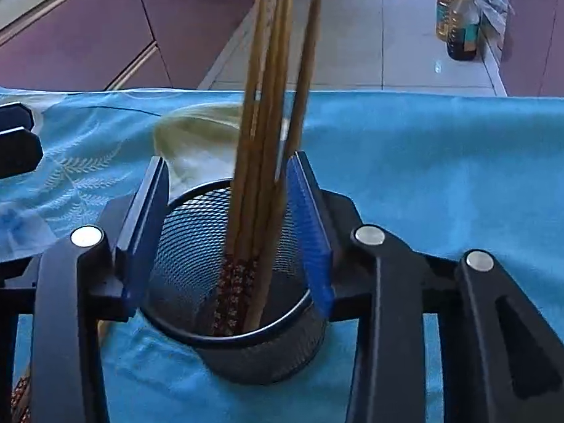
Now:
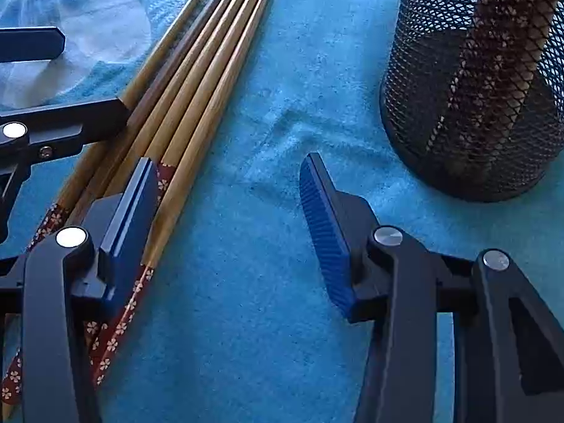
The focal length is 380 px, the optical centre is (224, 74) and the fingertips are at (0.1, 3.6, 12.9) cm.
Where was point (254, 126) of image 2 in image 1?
[123, 338]
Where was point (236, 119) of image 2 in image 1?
[114, 333]
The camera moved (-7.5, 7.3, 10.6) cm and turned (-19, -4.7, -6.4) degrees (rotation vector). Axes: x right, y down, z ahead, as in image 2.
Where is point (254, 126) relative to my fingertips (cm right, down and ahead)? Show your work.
In image 1: (123, 338)
Lens distortion: too large to triangulate
Depth by eye ≈ 14.5 cm
Right of the camera = (x - centre x) · depth / focal length = (254 - 224) · 14.5 / 380 = 1.1 cm
Down from the camera = (y - centre y) · depth / focal length = (126 - 74) · 14.5 / 380 = 2.0 cm
Offset = (right, down, depth) - fingertips = (1.1, 2.0, 14.5) - (0.1, 3.6, 12.9) = (1.0, -1.6, 1.6) cm
Between the fingers? no
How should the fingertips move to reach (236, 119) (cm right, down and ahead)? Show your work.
In image 1: (114, 333)
Lens distortion: too large to triangulate
Depth by eye ≈ 14.8 cm
Right of the camera = (x - centre x) · depth / focal length = (236 - 224) · 14.8 / 380 = 0.5 cm
Down from the camera = (y - centre y) · depth / focal length = (119 - 74) · 14.8 / 380 = 1.8 cm
Offset = (right, down, depth) - fingertips = (0.5, 1.8, 14.8) - (0.1, 3.6, 12.9) = (0.4, -1.8, 1.9) cm
Between the fingers? no
